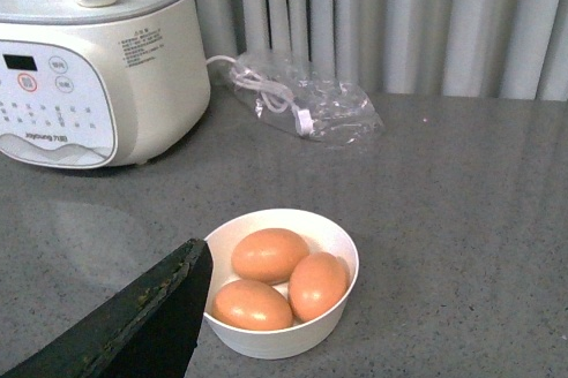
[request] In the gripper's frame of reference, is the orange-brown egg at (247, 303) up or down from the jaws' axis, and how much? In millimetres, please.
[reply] You'd move 166 millimetres down.
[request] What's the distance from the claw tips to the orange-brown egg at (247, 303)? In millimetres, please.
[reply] That's about 225 millimetres.
